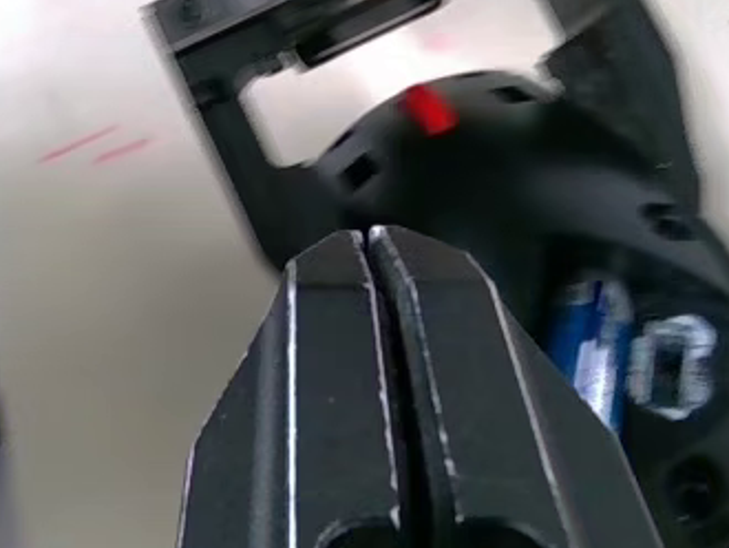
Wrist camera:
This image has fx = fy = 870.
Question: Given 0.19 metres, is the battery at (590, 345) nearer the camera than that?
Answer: Yes.

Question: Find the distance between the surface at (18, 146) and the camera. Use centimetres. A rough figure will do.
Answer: 24

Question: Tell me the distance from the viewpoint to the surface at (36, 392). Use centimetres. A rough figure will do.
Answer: 19

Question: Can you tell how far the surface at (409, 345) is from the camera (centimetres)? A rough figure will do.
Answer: 7

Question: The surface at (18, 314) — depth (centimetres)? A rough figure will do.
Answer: 20

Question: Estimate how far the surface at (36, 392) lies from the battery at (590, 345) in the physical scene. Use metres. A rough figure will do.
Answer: 0.12

